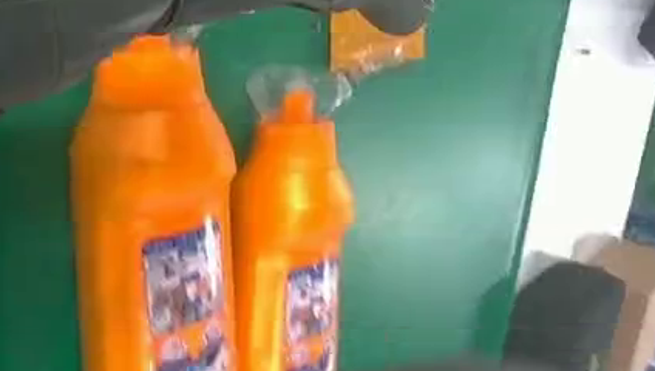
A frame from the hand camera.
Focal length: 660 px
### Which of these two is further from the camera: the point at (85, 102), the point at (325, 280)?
the point at (325, 280)

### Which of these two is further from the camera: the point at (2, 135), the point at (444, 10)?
the point at (444, 10)

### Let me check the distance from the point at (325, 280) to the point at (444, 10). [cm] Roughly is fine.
28 cm

